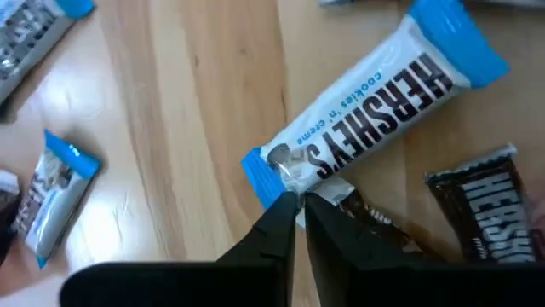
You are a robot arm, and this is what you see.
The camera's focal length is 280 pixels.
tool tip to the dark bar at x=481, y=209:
0.067 meters
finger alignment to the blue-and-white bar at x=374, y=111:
0.023 meters to the right / 0.038 meters up
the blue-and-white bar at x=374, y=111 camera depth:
0.092 meters
